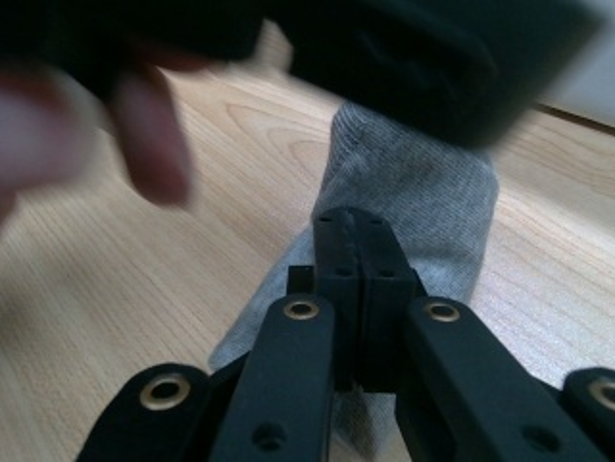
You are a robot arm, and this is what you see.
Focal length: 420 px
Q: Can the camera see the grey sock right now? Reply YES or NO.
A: YES
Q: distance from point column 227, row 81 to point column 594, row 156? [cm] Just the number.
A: 16.4
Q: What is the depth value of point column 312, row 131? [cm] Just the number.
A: 17.8
